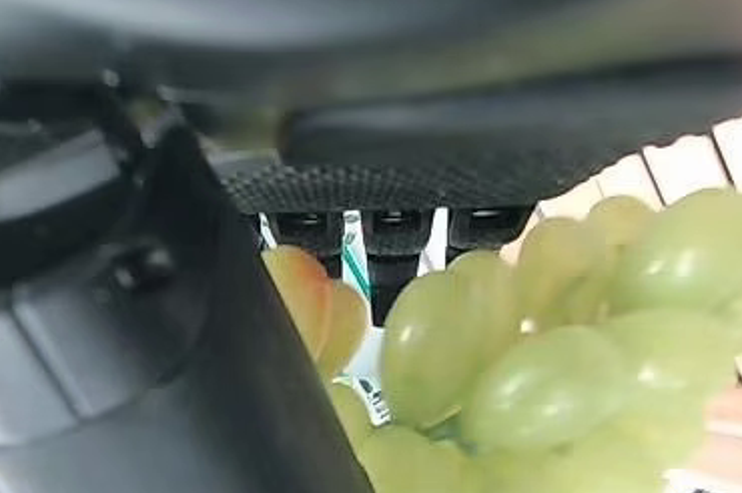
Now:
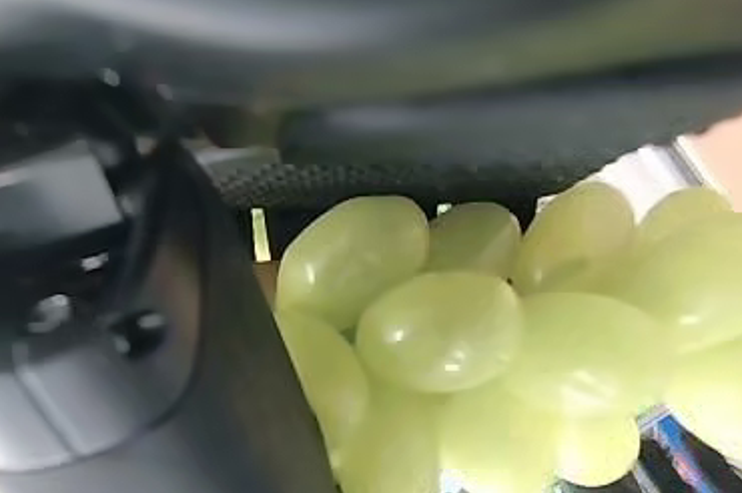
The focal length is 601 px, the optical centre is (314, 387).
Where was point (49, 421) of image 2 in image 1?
moved
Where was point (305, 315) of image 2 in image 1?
out of view
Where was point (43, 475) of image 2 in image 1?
on the gripper
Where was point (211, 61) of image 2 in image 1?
on the gripper
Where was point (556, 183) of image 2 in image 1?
on the gripper
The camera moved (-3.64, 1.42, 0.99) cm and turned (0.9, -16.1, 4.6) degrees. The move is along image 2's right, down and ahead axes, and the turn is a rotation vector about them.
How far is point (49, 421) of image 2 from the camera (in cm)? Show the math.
Same point in image 1: it moved, so can't triangulate
Depth by eye ~ 5.7 cm
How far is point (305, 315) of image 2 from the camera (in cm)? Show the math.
Same point in image 1: out of view, so can't triangulate
Depth by eye ~ 11.5 cm
